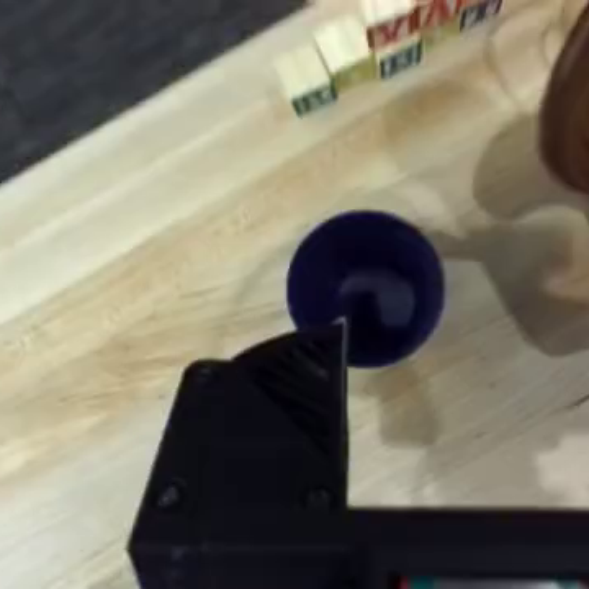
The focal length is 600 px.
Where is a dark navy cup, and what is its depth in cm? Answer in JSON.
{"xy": [365, 292], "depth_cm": 35.4}
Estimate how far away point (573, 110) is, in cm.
18.1
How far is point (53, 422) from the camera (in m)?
0.395
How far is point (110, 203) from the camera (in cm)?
40.4
